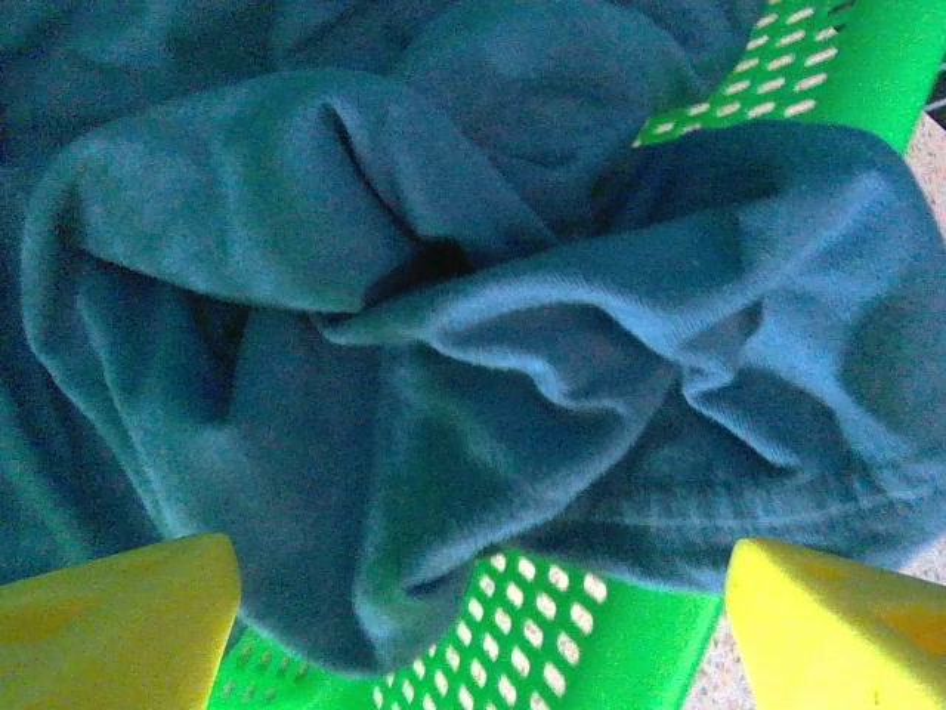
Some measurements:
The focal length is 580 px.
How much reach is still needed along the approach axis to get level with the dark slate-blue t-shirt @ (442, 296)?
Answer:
3 centimeters
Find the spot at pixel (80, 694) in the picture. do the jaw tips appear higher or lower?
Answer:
higher
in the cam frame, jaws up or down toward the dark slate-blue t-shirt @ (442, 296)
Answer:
up
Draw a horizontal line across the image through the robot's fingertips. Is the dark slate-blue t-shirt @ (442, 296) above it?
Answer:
yes
